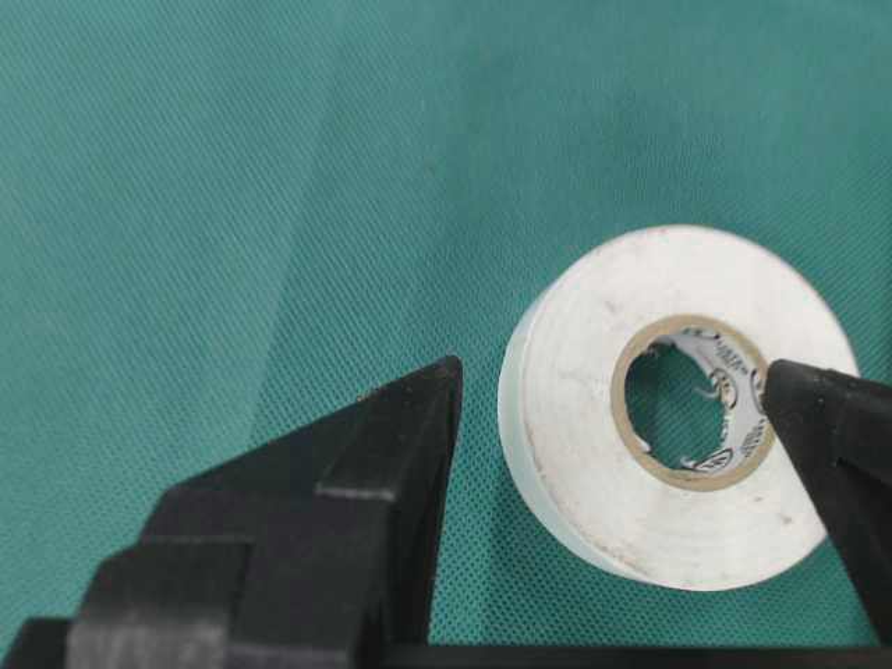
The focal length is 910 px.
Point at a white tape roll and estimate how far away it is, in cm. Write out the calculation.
Location: (722, 523)
Opposite edges: (638, 579), (706, 229)
Size in pixels = √((706 - 638)² + (579 - 229)²) = 357 px
Actual size ≈ 7.5 cm
Distance = focal length × actual size / size in pixels = 910 × 7.5 / 357 = 19.1 cm
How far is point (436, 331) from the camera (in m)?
0.202
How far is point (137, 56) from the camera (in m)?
0.203
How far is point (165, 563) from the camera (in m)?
0.077
